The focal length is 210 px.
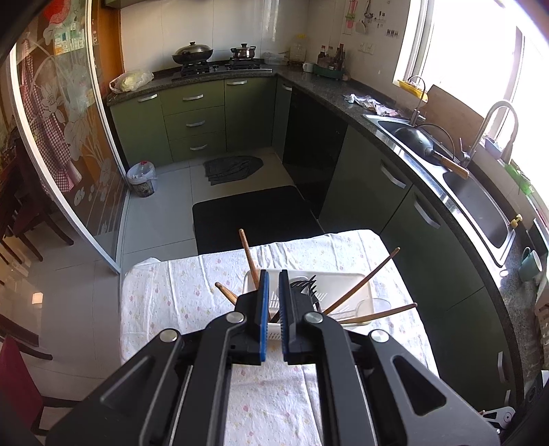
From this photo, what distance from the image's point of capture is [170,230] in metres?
1.31

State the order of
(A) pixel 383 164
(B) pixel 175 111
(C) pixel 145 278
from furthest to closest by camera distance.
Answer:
1. (B) pixel 175 111
2. (A) pixel 383 164
3. (C) pixel 145 278

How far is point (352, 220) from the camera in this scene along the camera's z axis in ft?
3.19

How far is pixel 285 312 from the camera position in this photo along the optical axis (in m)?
0.09

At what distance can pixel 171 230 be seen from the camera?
1.31 m

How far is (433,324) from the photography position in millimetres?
538

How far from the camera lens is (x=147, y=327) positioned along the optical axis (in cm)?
30.4

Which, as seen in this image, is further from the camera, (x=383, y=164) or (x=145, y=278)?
(x=383, y=164)

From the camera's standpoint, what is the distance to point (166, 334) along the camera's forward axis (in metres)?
0.07

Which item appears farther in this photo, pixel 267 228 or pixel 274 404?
pixel 267 228

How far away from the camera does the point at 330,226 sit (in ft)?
3.95

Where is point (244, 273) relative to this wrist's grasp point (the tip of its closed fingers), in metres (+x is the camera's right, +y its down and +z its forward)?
(-0.054, 0.057, 0.266)

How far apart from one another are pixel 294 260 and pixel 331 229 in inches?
32.97

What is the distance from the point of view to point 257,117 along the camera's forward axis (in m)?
1.57

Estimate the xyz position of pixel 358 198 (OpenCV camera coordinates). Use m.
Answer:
(0.384, -0.122, 0.883)

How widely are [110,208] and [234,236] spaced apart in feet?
2.91

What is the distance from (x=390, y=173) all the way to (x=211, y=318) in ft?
2.31

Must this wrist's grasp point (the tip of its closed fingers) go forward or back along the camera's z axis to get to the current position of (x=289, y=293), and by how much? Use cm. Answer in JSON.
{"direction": "back", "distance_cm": 3.3}

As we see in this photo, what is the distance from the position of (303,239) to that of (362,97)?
1.06 m

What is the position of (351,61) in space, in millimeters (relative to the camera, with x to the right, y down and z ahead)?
(623, -1298, 1213)

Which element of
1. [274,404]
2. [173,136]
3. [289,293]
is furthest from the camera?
[173,136]

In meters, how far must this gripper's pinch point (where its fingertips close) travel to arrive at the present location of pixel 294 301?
0.04

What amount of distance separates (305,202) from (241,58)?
1292mm

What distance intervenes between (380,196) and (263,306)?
796 mm

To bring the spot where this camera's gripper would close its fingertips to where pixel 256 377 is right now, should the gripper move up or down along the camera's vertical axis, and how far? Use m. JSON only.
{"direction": "down", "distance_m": 0.209}

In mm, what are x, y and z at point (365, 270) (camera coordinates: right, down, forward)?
(199, 96, 415)

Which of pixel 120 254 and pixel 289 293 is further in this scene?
pixel 120 254
